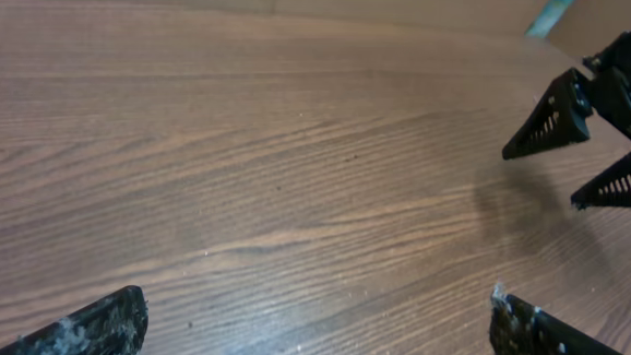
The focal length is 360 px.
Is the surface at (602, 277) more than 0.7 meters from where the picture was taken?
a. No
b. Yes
a. No
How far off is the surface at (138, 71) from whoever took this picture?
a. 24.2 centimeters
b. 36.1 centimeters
b. 36.1 centimeters
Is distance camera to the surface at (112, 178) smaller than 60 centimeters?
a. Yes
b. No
a. Yes
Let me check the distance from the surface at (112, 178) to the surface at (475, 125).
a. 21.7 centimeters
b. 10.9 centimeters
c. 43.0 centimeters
c. 43.0 centimeters
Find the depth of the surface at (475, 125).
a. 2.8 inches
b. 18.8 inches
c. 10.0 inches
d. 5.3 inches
b. 18.8 inches
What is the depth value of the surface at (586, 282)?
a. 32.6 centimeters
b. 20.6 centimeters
a. 32.6 centimeters
